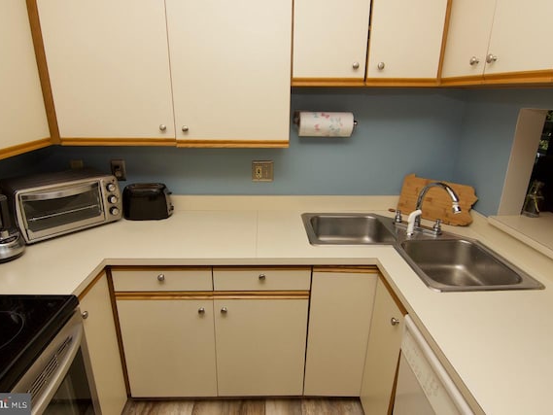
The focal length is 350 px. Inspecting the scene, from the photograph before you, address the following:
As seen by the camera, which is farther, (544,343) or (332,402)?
(332,402)

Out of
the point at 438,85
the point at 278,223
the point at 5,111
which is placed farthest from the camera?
the point at 278,223

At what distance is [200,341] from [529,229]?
149 centimetres

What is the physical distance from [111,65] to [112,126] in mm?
251

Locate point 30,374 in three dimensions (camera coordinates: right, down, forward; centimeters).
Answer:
(-63, 43, 88)

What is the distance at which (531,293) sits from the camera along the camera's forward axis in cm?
119

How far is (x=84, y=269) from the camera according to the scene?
4.22ft

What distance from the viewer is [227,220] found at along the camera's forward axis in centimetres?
180

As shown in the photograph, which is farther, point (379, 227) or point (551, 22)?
point (379, 227)

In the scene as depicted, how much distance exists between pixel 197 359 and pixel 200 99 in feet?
3.88

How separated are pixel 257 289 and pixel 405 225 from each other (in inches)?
32.2

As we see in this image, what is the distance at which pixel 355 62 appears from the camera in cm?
147

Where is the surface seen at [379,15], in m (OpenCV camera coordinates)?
(0.42, -0.79, 1.42)

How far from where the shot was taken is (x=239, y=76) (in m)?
1.46

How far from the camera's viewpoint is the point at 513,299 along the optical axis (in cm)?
115

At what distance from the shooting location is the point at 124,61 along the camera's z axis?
56.1 inches

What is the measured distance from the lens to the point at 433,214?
181 centimetres

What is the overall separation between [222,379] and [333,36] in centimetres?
164

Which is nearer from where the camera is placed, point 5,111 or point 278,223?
point 5,111

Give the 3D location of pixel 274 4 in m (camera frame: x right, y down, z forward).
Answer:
(-0.01, -0.81, 1.38)

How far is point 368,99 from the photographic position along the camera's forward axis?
1827 millimetres

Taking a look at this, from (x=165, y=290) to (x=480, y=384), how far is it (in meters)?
1.17

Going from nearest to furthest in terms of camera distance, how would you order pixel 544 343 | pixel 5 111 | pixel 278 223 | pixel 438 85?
pixel 544 343 → pixel 5 111 → pixel 438 85 → pixel 278 223
